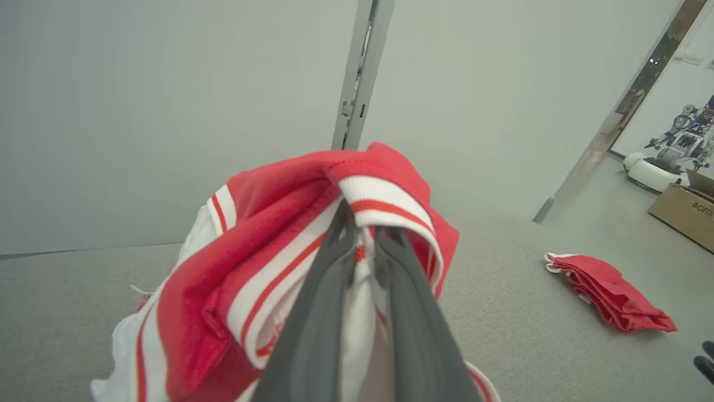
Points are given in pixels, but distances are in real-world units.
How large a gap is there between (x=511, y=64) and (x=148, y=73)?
881 mm

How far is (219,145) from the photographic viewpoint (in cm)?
62.4

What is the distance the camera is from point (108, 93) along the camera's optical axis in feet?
1.62

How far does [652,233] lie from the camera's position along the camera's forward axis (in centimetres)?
176.7

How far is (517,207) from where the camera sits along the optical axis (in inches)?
45.91

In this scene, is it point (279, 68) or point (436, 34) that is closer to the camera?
point (279, 68)

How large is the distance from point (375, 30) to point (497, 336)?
62.3 centimetres

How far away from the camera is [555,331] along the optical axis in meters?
0.38

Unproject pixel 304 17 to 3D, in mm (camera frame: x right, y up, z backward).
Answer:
(-103, 352, -540)

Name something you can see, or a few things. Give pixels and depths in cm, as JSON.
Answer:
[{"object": "jersey", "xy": [608, 293], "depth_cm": 41.0}]

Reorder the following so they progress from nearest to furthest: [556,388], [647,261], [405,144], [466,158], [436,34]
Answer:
[556,388] < [436,34] < [405,144] < [466,158] < [647,261]

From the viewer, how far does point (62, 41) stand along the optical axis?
0.42 m

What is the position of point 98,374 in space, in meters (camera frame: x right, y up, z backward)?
(-0.227, -0.161, -0.223)

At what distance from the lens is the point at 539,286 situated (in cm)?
45.4

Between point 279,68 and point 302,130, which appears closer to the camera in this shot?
point 279,68

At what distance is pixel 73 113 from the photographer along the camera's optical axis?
48.8cm

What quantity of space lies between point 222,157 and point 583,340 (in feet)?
2.49

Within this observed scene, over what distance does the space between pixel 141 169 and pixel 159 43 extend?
0.903 ft
